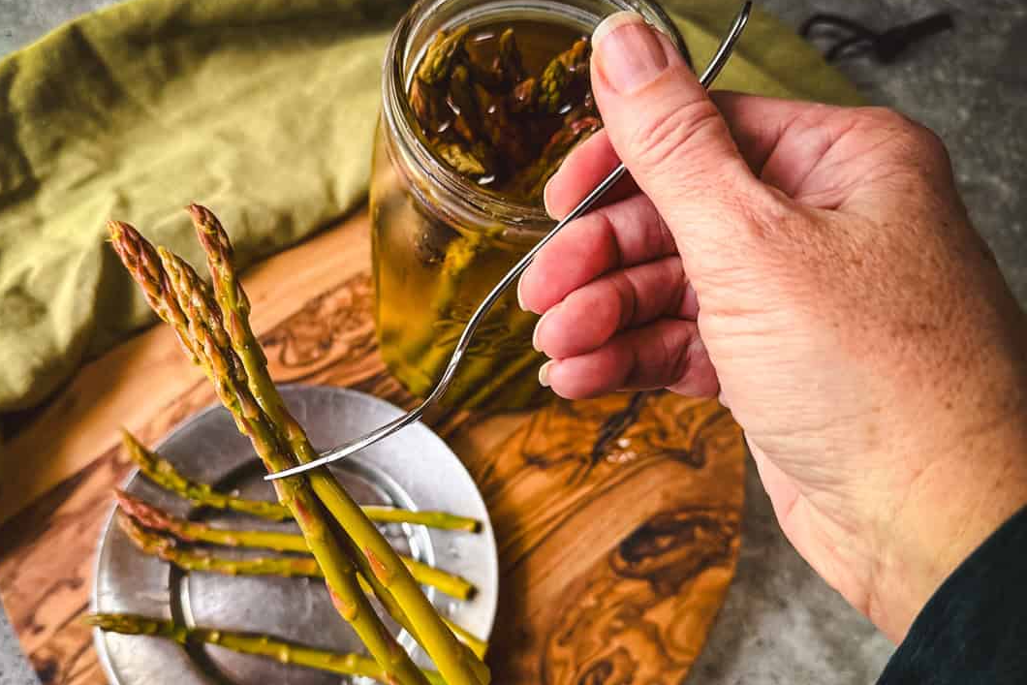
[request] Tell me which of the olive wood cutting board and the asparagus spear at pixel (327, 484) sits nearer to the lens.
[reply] asparagus spear
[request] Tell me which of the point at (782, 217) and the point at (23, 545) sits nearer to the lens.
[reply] point at (782, 217)
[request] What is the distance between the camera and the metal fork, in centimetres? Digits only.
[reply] 42.9
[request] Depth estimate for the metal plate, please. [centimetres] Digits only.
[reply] 48.9
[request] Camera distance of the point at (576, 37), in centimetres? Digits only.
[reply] 44.3
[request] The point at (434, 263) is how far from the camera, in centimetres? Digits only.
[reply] 44.2
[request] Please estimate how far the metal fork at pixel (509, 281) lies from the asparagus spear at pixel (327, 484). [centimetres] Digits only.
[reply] 8.3
